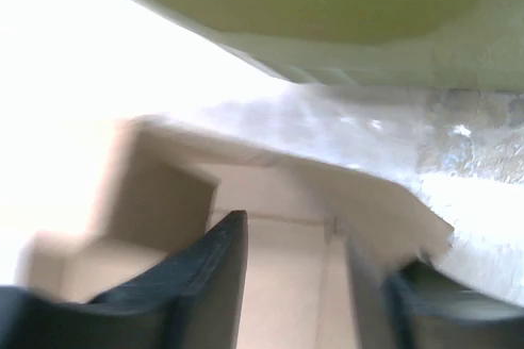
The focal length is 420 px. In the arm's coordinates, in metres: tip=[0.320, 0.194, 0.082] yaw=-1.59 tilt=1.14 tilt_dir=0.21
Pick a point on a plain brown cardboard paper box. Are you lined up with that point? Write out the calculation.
Plain brown cardboard paper box: at (173, 179)
Where the gripper would land, going straight down: (356, 231)
Error right in the picture ≈ -0.013 m
Error up in the picture ≈ 0.008 m
Picture right, in the arm's axes = (cos(yaw), sin(yaw)) = (cos(-1.59), sin(-1.59)) = (-0.019, -1.000)
Picture up, in the arm's axes = (-sin(yaw), cos(yaw)) = (1.000, -0.019)
Move = error right × picture right + error up × picture up = -0.013 × (-0.019, -1.000) + 0.008 × (1.000, -0.019) = (0.008, 0.013) m
New position = tip + move = (0.320, 0.194) + (0.008, 0.013) = (0.328, 0.207) m
Length of the move = √(0.008² + 0.013²) = 0.015 m
Lined up (within 0.02 m)? 0.015 < 0.02, so yes
